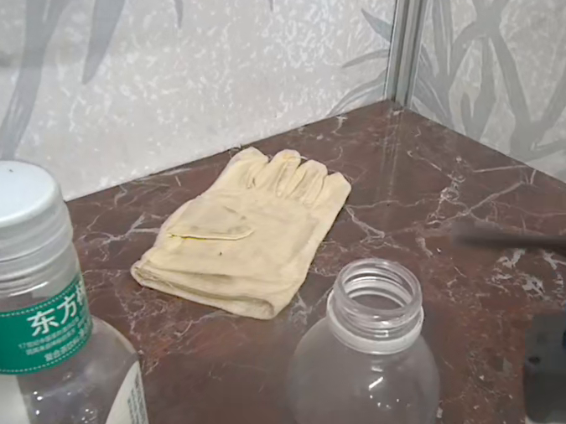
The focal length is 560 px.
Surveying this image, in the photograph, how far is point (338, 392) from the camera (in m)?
0.229

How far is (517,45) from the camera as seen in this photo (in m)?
0.753

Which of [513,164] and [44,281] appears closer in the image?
[44,281]

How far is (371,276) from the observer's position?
0.238 metres

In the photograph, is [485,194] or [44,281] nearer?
[44,281]

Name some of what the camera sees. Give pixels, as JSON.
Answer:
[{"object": "rounder clear bottle", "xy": [359, 419]}, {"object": "green neck band", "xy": [28, 336]}]

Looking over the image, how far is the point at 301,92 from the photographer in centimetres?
79.2

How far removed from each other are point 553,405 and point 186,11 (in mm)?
564

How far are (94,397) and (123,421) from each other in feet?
0.074

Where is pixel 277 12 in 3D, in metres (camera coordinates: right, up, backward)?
(0.000, 0.219, -0.722)

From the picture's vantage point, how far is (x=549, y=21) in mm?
713

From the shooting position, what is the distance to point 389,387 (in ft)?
0.740

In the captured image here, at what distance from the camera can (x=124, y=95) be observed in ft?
2.056

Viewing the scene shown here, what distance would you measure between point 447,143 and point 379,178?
0.149 meters

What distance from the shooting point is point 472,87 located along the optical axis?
0.822 metres

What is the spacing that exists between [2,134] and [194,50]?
21.3 centimetres

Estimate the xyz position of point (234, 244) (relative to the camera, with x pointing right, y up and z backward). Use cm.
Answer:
(-4.1, -3.0, -52.3)

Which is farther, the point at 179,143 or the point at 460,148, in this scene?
the point at 460,148
